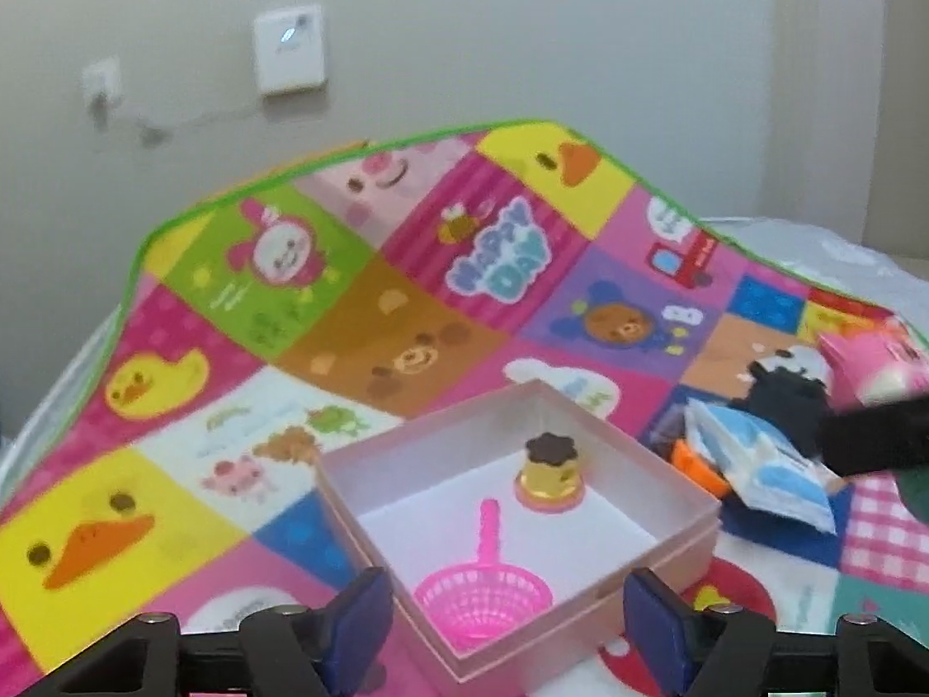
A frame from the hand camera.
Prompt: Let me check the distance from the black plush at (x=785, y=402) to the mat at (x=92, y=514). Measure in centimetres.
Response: 58.8 centimetres

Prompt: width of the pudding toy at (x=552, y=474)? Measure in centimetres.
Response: 4.8 centimetres

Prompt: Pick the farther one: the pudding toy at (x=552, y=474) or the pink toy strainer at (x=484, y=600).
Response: the pudding toy

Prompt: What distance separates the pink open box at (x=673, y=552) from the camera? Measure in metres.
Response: 0.359 metres

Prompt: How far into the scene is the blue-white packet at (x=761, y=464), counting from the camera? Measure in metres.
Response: 0.418 metres

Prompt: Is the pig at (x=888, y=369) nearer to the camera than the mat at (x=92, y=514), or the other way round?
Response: the pig

